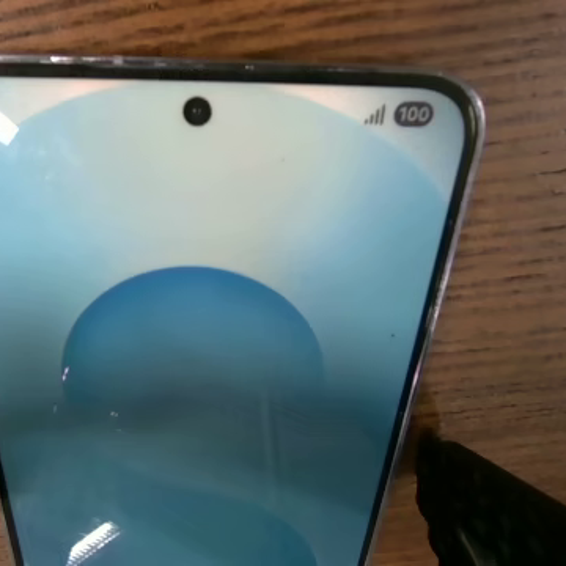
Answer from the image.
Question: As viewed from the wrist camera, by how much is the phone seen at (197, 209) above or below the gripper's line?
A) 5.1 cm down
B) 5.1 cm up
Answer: B)

